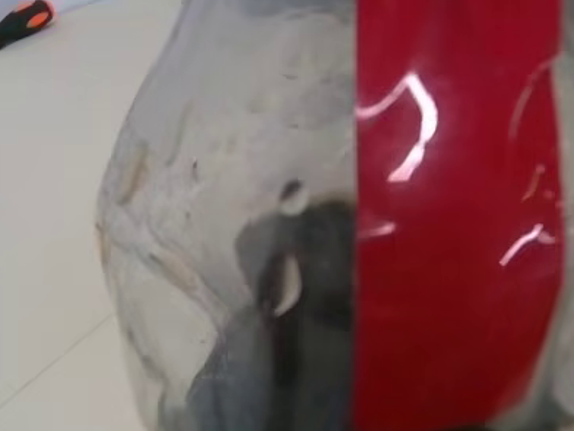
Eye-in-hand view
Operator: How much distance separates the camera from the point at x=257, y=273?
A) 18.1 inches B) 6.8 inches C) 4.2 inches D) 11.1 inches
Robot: B
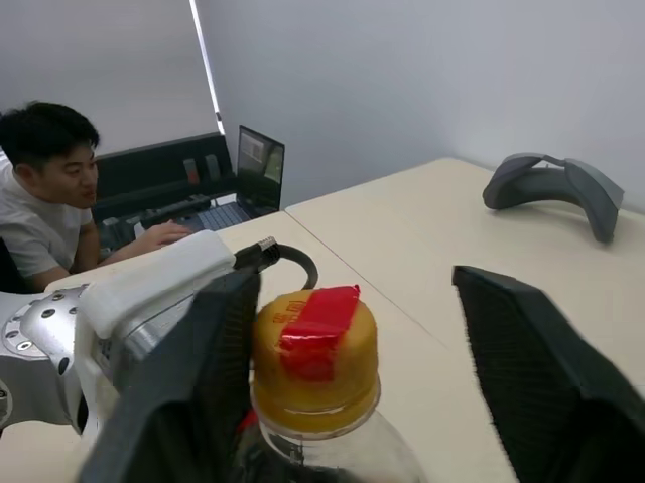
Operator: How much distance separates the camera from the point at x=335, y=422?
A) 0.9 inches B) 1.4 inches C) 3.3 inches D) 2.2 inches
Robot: C
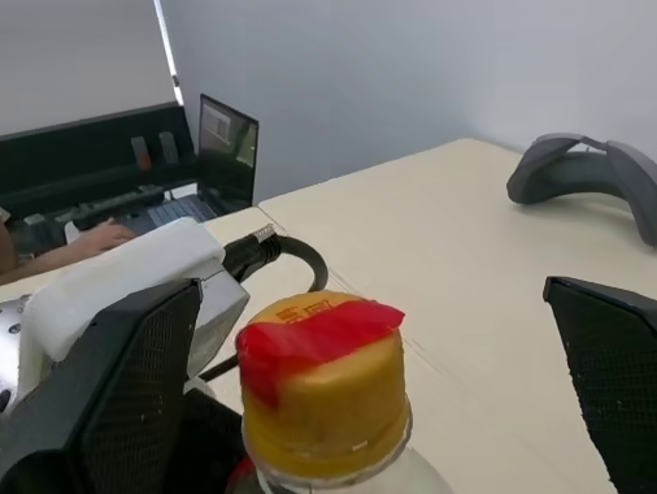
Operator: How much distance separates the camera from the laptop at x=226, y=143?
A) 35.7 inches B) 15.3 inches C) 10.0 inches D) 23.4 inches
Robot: A
